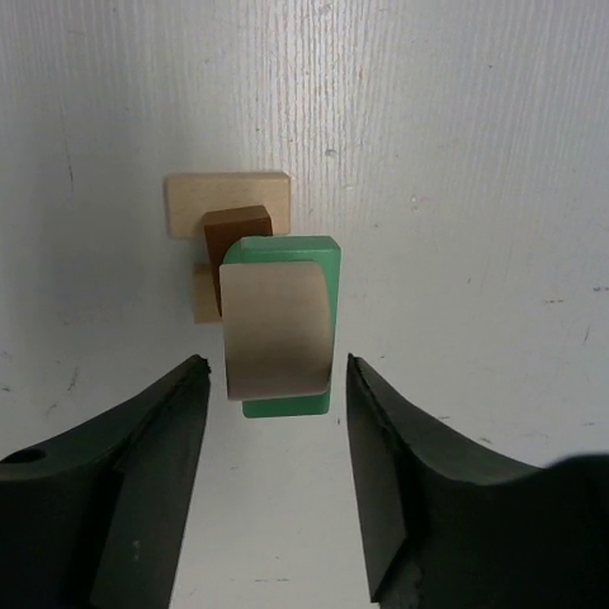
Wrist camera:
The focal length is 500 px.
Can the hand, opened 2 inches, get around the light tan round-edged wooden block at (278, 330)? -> yes
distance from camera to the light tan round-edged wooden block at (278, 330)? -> From the viewpoint of this photo, the light tan round-edged wooden block at (278, 330) is 5.6 inches away.
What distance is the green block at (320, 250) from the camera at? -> Measured from the camera, the green block at (320, 250) is 5.7 inches away.
